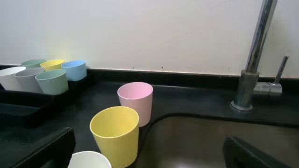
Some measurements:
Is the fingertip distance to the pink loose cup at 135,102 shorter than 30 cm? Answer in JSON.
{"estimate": true}
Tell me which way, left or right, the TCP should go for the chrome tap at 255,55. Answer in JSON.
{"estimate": "right"}
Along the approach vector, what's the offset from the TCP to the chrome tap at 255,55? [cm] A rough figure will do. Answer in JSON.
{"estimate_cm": 27}
